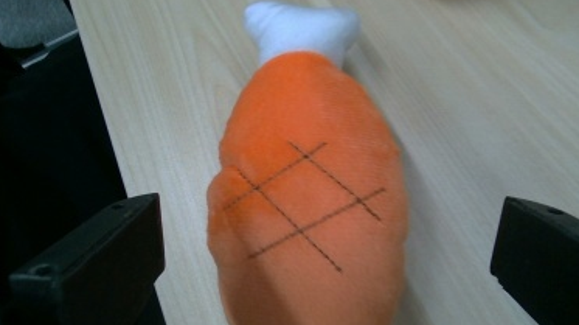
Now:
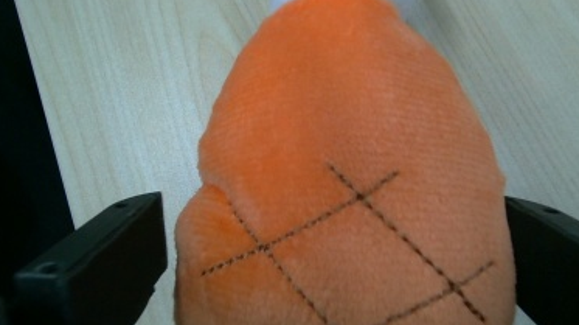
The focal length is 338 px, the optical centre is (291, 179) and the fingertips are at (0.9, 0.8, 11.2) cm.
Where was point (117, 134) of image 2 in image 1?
[161, 154]
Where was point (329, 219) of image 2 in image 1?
[290, 169]
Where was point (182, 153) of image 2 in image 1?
[206, 162]
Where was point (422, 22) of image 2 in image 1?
[362, 65]
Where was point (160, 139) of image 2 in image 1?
[191, 154]
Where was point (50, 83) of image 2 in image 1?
[116, 124]
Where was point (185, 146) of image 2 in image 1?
[208, 158]
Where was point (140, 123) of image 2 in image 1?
[177, 145]
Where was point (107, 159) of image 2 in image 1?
[155, 170]
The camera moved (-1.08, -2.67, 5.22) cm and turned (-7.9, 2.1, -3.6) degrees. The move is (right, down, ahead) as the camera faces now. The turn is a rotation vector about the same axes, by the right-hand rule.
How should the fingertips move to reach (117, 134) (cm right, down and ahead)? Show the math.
Same point in image 1: (161, 154)
Lens distortion: small
Without the rotation = (161, 154) rotated by (7.9, -2.1, 3.6) degrees = (147, 97)
Parallax in y = 97 - 134 = -37 px
Pixels from centre = 97 - 179 = -82 px
Depth = (focal length · move down - pixels from centre · move ahead) / parallax = (338 · (-2.67) - (-82) · 5.22) / (-37) = (-902.46 - (-428.04)) / (-37) = -474.42 / (-37) = 12.8 cm
Right of the camera = (x - centre x) · depth / focal length = (117 - 291) · 12.8 / 338 = -6.6 cm
Down from the camera = (y - centre y) · depth / focal length = (134 - 179) · 12.8 / 338 = -1.7 cm
From the fingertips = (right, down, depth) - fingertips = (-6.6, -1.7, 12.8) - (0.9, 0.8, 11.2) = (-7.5, -2.5, 1.6) cm
Between the fingers? no
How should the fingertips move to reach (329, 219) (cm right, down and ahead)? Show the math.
Same point in image 1: (290, 169)
Lens distortion: small
Without the rotation = (290, 169) rotated by (7.9, -2.1, 3.6) degrees = (280, 121)
Parallax in y = 121 - 219 = -98 px
Pixels from centre = 121 - 179 = -58 px
Depth = (focal length · move down - pixels from centre · move ahead) / parallax = (338 · (-2.67) - (-58) · 5.22) / (-98) = (-902.46 - (-302.76)) / (-98) = -599.7 / (-98) = 6.1 cm
Right of the camera = (x - centre x) · depth / focal length = (329 - 291) · 6.1 / 338 = 0.7 cm
Down from the camera = (y - centre y) · depth / focal length = (219 - 179) · 6.1 / 338 = 0.7 cm
From the fingertips = (right, down, depth) - fingertips = (0.7, 0.7, 6.1) - (0.9, 0.8, 11.2) = (-0.2, -0.1, -5.1) cm
Between the fingers? maybe
